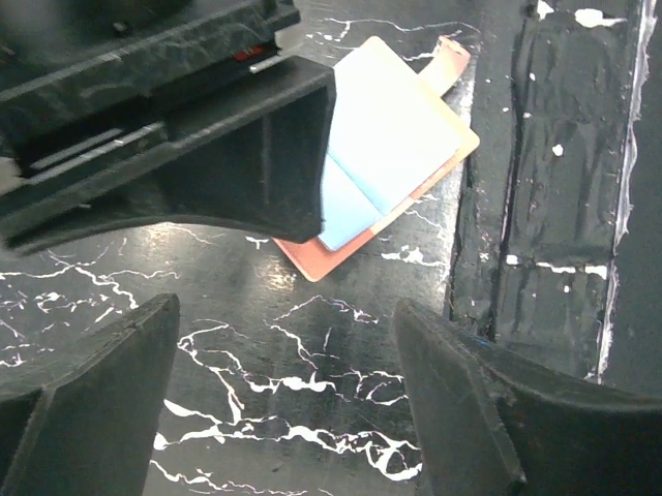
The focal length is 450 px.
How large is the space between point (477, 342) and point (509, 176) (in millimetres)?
233

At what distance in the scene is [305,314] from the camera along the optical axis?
1.005ft

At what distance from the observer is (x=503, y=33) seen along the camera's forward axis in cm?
31.4

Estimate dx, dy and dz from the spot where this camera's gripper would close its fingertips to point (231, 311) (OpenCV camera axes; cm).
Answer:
(-5.5, 2.6, 16.2)

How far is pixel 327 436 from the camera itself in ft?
0.98

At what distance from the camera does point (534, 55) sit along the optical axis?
313 mm

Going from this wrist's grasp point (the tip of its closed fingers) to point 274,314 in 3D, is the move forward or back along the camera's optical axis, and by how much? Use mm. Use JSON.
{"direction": "forward", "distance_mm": 159}

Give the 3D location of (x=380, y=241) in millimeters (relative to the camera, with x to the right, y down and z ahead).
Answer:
(32, -4, 307)

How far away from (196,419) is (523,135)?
29.7 centimetres

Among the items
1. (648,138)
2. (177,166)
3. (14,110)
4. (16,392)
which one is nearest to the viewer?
(16,392)

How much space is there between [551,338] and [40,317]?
0.36 meters

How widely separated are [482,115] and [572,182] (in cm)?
7.3

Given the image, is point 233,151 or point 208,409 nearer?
point 233,151

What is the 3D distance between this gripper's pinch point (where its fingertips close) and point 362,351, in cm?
16.6

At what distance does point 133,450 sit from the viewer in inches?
4.22

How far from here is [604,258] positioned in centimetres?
29.7

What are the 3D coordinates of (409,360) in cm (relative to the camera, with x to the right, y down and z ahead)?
(2.3, 3.4, 13.9)

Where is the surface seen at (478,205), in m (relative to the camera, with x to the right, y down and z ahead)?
(0.098, -0.029, 0.310)

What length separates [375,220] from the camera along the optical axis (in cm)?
29.2

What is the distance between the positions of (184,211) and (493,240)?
231mm

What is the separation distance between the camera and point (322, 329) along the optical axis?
305mm

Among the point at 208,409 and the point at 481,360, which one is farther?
the point at 208,409

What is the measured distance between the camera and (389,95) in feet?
1.02

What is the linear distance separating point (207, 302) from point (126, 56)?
0.24 m

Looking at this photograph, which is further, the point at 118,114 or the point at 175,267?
the point at 175,267

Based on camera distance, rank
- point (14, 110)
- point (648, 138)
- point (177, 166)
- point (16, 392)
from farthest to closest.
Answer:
point (648, 138), point (177, 166), point (14, 110), point (16, 392)

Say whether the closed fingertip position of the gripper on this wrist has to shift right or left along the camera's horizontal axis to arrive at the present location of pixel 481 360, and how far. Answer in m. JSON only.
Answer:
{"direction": "right", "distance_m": 0.046}
